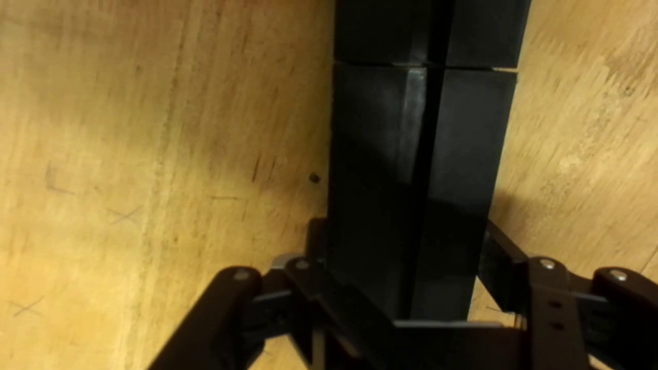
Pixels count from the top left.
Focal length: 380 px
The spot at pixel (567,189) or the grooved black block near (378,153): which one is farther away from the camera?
That would be the spot at pixel (567,189).

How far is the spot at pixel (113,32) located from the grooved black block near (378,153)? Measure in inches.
4.1 in

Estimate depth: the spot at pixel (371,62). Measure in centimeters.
About 12.6 cm from the camera.

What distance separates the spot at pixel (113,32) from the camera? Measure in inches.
Close to 5.2 in.

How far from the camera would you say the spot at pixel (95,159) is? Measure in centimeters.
The camera is 14.9 cm from the spot at pixel (95,159).

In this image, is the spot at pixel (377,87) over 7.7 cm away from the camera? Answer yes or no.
Yes

